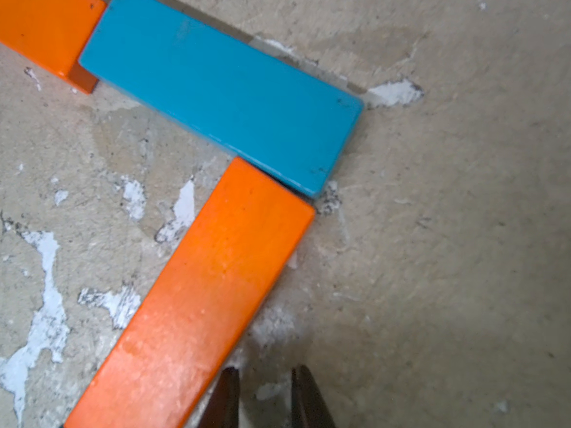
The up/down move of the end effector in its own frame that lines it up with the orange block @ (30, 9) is 92 millimetres up.
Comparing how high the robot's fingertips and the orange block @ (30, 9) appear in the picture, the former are lower.
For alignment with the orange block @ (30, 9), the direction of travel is left.
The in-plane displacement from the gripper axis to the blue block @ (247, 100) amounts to 5 millimetres left and 69 millimetres up.
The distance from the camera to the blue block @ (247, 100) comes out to 97 millimetres.
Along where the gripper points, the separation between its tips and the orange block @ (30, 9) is 67 millimetres.
